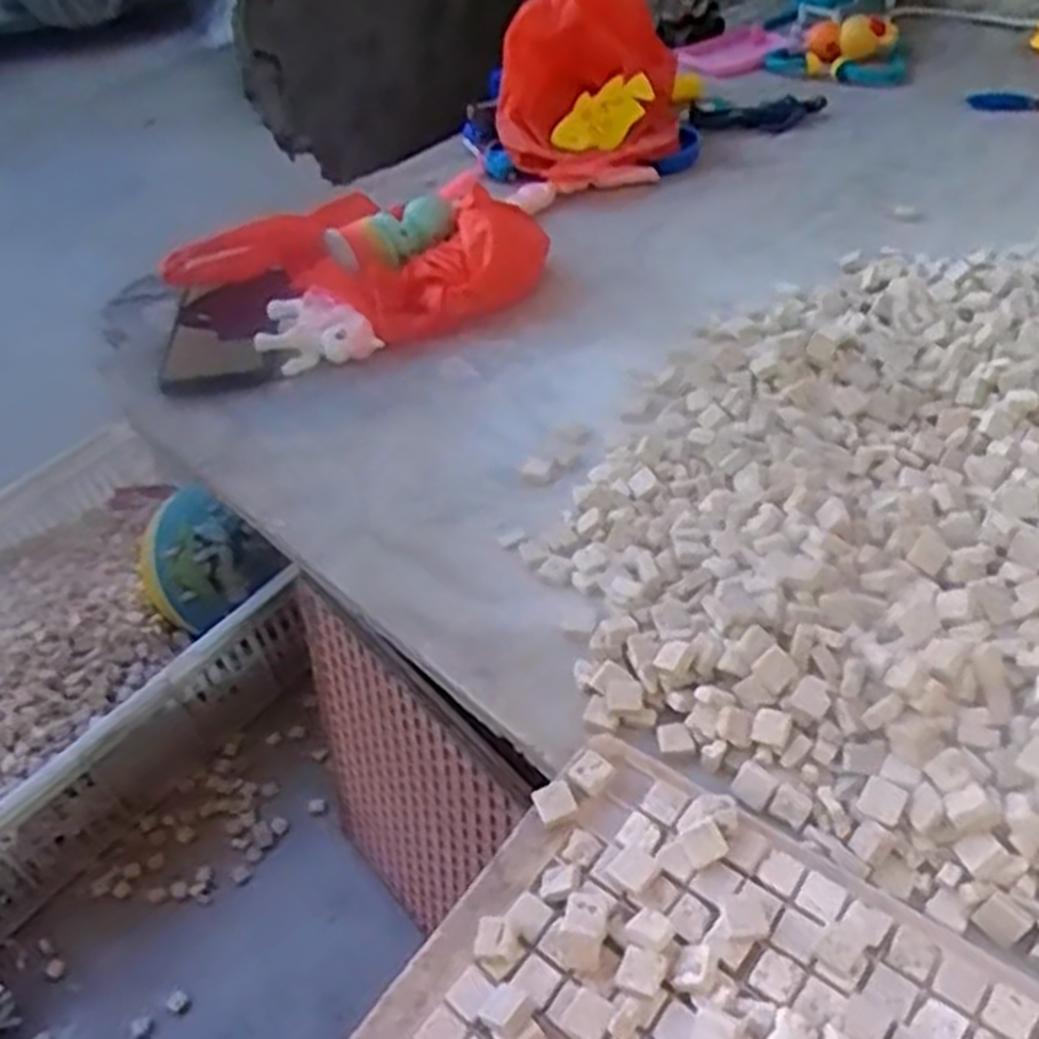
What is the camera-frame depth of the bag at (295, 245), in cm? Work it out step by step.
Opposite edges: (162, 278), (547, 235)
Real size parallel to the image plane: about 28.9 cm
Apparent size = sqrt((547 - 162)^2 + (278 - 235)^2) = 387 px
Focal length: about 1000 px
Distance = focal length * real size / apparent size = 1000 * 28.9 / 387 = 74.7 cm
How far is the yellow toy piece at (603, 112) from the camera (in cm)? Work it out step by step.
Opposite edges: (638, 72), (574, 152)
Real size parallel to the image plane: about 9.1 cm
Apparent size = sqrt((638 - 574)^2 + (152 - 72)^2) = 102 px
Distance = focal length * real size / apparent size = 1000 * 9.1 / 102 = 89.2 cm
